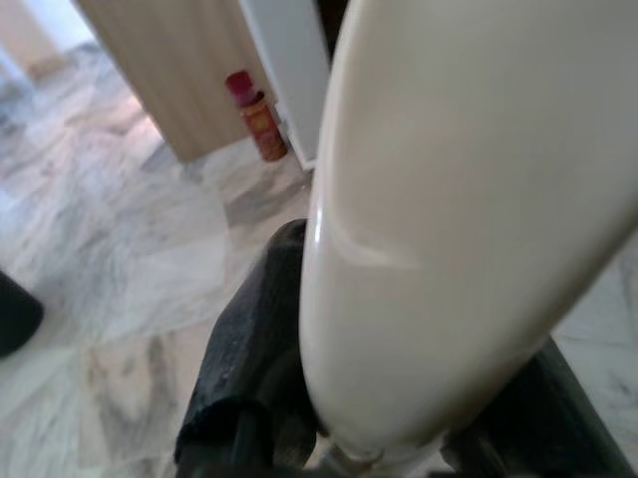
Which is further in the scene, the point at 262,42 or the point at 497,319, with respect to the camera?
the point at 262,42

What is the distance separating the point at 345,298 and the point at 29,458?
122.3cm

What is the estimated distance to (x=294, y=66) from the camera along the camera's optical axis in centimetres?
97.7

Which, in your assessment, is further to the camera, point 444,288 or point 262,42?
point 262,42

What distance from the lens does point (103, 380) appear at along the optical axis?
1.03m

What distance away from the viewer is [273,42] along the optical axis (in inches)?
36.48

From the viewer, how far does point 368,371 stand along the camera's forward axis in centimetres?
6.7

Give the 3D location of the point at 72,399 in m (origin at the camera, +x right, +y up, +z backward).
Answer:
(-0.621, -0.413, -1.019)

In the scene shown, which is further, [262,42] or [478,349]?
[262,42]

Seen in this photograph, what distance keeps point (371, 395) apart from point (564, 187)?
0.145ft

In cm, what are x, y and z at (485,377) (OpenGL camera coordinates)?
(2.6, -2.2, -6.4)

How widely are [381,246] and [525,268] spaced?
0.067ft

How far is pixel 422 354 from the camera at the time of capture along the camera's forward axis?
0.06 metres

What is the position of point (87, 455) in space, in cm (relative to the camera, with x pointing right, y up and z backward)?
(-52.2, -49.5, -91.3)

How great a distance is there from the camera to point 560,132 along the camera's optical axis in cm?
5.2

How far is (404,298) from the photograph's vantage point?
0.06m

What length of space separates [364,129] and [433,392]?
4.3cm

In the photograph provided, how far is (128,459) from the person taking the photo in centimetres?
88.2

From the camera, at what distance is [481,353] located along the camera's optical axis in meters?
0.06

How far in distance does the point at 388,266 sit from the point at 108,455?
42.50 inches
